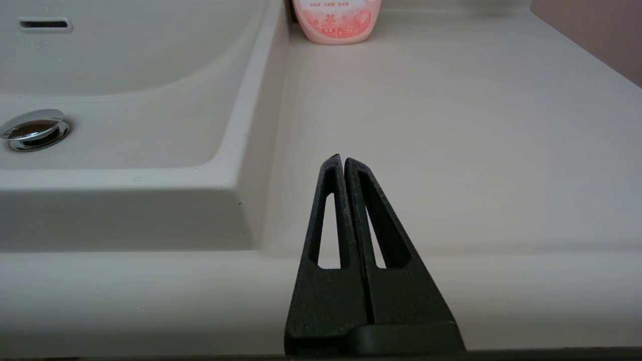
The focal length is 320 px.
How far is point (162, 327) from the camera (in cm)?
17.1
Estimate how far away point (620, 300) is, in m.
0.18
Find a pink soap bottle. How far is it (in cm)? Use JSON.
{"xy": [337, 21], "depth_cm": 38.5}
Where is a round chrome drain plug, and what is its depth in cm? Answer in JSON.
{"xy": [36, 129], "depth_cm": 37.6}
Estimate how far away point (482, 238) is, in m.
0.21
